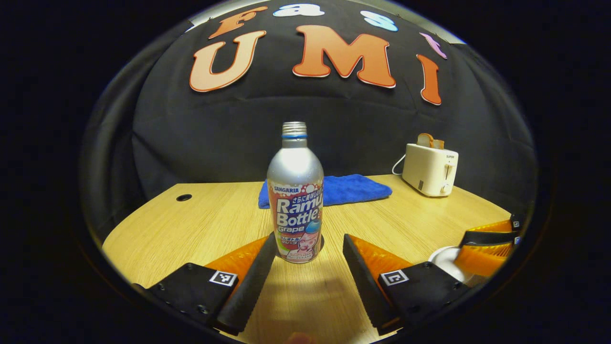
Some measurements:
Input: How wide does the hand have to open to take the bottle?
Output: About 5.4 centimeters.
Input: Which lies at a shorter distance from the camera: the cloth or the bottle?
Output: The bottle.
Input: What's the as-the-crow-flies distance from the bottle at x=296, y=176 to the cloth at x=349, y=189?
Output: About 27.5 centimeters.
